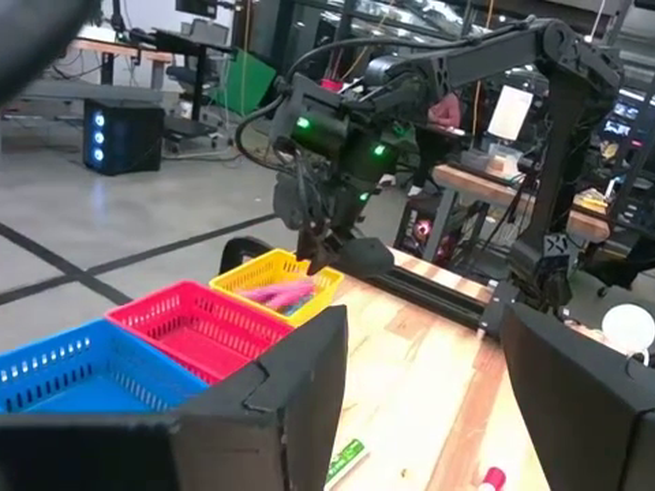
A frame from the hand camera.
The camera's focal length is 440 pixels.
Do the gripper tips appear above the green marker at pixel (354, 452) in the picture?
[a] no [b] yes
b

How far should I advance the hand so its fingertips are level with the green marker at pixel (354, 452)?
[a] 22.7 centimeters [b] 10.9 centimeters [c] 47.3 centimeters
a

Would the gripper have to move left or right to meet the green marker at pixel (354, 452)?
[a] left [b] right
a

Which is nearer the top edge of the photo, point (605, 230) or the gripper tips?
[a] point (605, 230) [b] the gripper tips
a

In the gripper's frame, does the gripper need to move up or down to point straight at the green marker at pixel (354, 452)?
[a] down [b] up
a

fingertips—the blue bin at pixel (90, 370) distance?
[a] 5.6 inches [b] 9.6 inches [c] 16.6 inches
c

